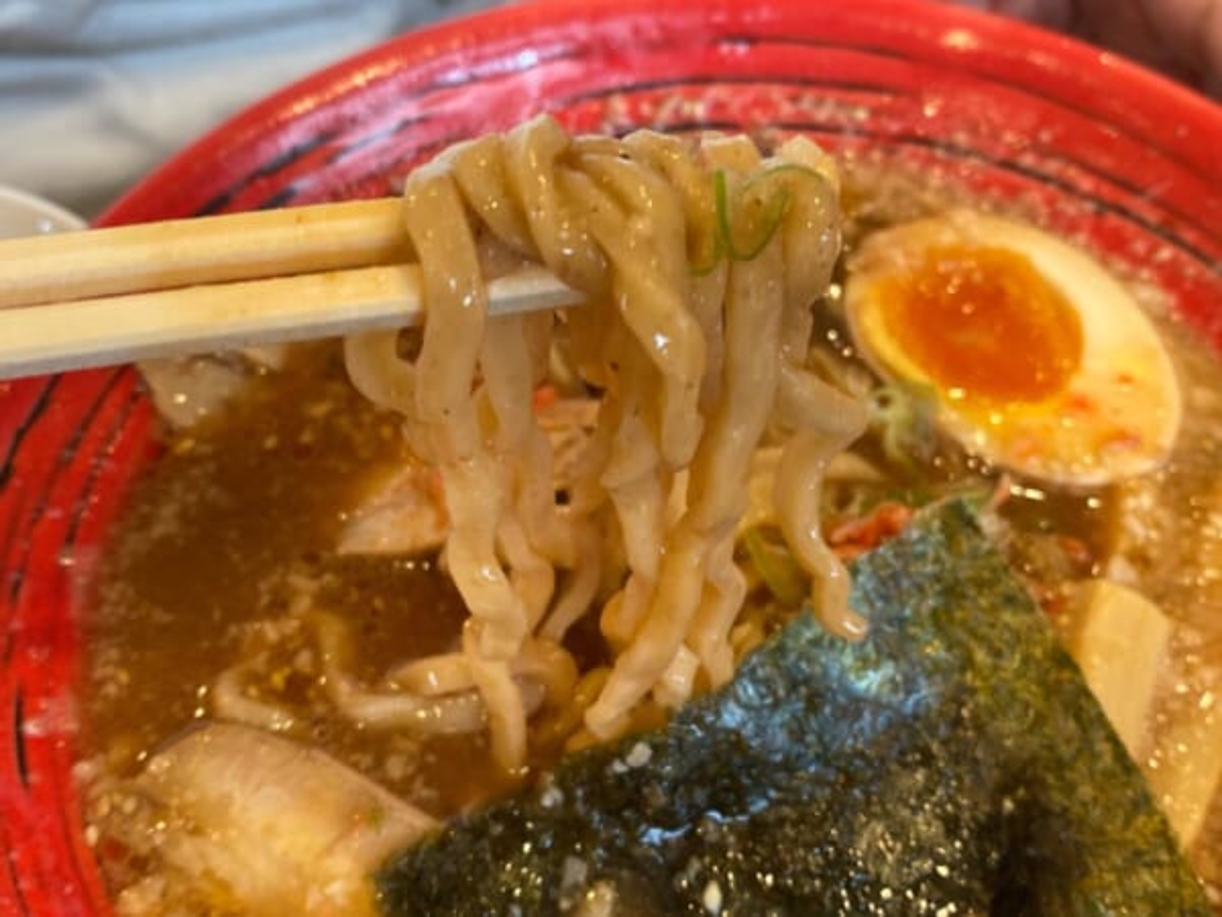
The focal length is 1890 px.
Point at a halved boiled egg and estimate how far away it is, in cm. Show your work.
Position in the image: (1017, 345)
Edges: (862, 247), (1172, 443)
Size in the image = √((1172 − 862)² + (443 − 247)²) = 367 px
Real size ≈ 5.7 cm
Distance = focal length × real size ÷ size in the image = 1890 × 5.7 ÷ 367 = 29.4 cm
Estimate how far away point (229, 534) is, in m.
0.28
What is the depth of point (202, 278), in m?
0.21
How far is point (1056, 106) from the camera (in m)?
0.31
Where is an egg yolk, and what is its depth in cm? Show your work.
Position in the image: (982, 322)
Edges: (884, 282), (1078, 363)
Size in the image = √((1078 − 884)² + (363 − 282)²) = 210 px
Real size ≈ 3.3 cm
Distance = focal length × real size ÷ size in the image = 1890 × 3.3 ÷ 210 = 29.7 cm
